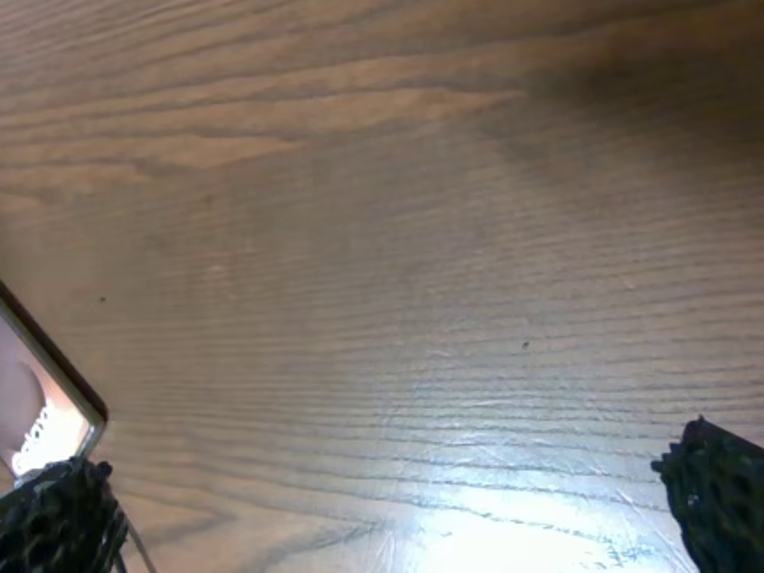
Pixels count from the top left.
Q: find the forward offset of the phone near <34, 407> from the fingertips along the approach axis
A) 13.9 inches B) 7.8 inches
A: B
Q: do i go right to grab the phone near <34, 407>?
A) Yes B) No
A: B
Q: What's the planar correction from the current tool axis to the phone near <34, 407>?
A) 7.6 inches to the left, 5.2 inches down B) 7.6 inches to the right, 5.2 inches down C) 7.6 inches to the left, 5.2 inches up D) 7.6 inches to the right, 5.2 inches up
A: A
